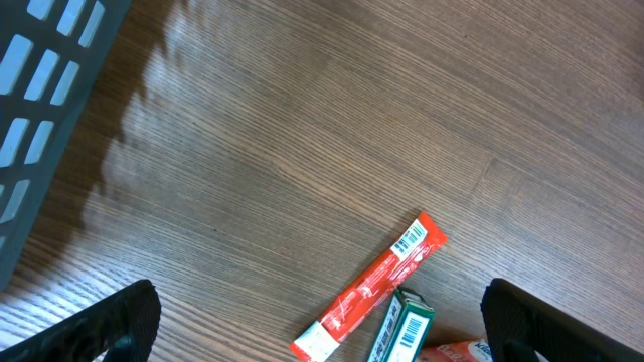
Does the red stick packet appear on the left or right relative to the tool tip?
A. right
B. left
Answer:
A
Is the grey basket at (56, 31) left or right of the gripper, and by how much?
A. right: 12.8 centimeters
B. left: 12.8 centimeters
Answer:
B
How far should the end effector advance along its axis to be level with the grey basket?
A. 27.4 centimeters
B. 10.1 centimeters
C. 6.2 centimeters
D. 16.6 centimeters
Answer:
B
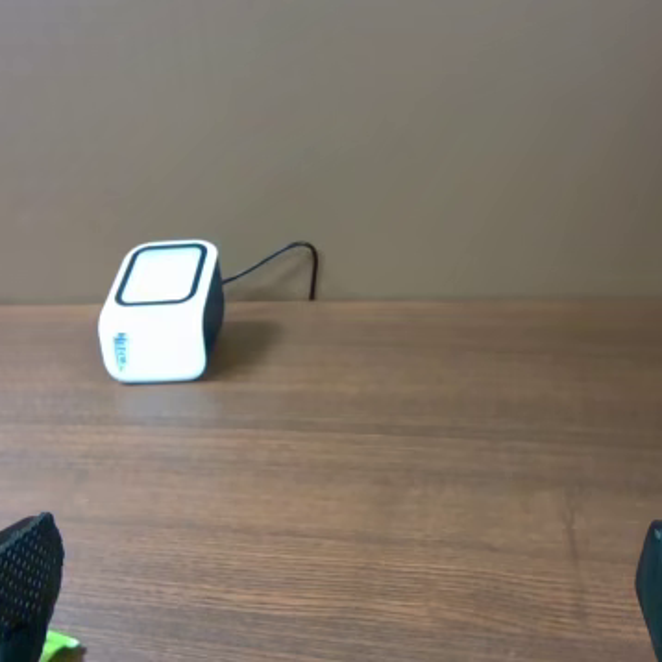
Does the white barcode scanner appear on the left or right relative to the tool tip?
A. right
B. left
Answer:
B
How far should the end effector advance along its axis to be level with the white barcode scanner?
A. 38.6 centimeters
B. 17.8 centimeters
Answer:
A
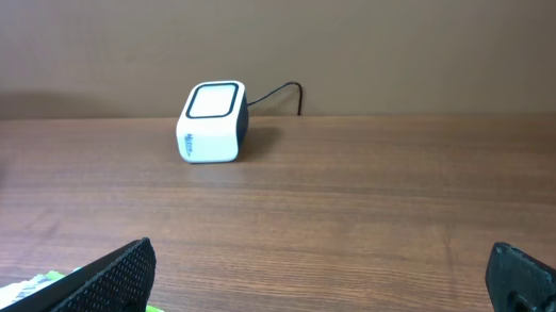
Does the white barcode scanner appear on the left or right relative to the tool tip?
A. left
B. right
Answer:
A
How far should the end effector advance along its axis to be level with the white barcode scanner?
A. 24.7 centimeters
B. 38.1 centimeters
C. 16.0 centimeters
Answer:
B
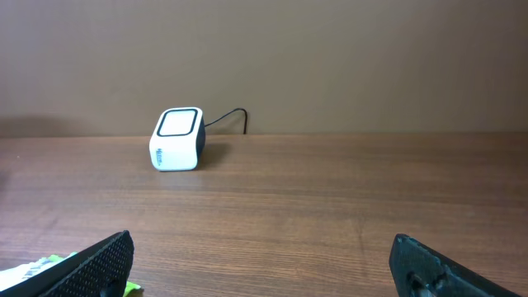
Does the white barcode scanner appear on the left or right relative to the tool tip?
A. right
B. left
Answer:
B
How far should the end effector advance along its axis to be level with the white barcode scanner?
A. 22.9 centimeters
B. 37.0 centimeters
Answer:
B
